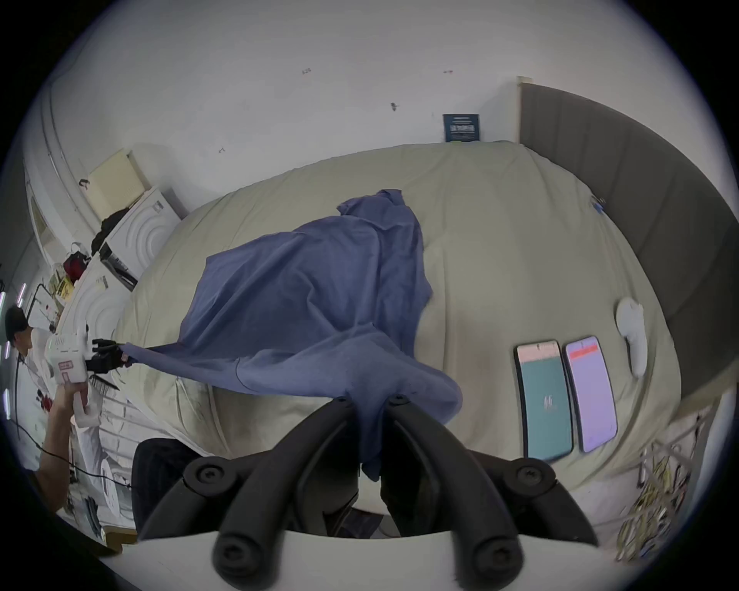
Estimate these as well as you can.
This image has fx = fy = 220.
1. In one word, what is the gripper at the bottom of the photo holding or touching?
Fabric
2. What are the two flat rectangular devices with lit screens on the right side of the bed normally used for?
They are phones, normally used for calling, messaging and running apps.
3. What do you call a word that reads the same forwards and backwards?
A palindrome
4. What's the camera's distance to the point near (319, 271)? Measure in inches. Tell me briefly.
Around 16.3 inches.
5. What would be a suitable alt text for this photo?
A fisheye view of a black gripper working with blue fabric on a bed, with two phones lying nearby.
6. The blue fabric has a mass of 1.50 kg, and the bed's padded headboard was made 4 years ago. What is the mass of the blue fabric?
The blue fabric has a mass of 1.50 kg.
